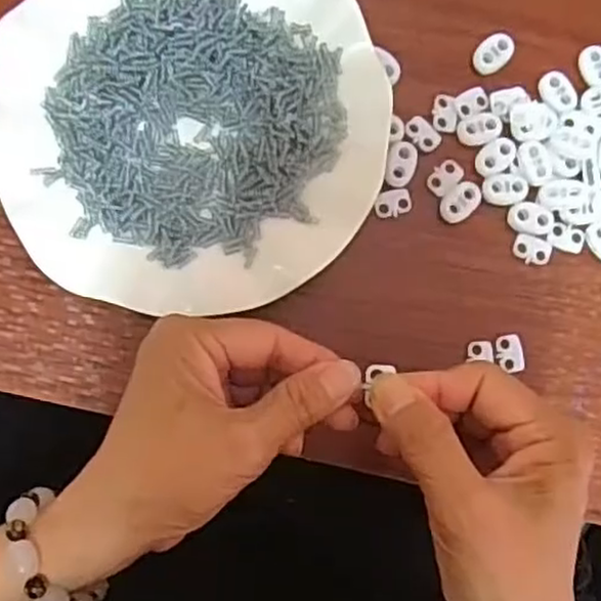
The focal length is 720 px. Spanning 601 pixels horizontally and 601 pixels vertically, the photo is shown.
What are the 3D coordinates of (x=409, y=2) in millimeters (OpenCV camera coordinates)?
(55, -152, 381)

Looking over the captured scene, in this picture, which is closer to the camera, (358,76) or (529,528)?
(529,528)

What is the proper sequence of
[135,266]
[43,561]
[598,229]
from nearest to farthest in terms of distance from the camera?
1. [43,561]
2. [135,266]
3. [598,229]

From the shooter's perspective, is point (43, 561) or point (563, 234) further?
point (563, 234)

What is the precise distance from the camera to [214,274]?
33.9 centimetres

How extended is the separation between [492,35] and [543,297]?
0.136m

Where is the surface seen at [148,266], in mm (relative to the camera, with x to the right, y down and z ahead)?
(-71, -16, 336)

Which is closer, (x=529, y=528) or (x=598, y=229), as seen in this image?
(x=529, y=528)

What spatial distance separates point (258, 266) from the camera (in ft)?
1.117

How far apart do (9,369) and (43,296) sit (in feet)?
0.128

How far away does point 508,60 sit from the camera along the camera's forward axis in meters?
0.380

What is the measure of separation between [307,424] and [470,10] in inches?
9.36

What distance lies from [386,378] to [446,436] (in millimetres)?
34

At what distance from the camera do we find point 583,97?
0.377 m

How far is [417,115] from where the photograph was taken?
373 mm

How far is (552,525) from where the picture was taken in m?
0.262

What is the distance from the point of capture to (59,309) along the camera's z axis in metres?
0.351

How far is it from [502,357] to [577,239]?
0.237 feet

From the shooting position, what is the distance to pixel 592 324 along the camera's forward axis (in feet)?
1.210

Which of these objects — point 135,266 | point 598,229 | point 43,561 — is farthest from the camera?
point 598,229

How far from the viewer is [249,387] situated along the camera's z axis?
310mm

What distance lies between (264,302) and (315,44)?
0.424 feet

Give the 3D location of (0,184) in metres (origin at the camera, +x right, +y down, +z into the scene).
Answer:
(-0.139, -0.053, 0.330)
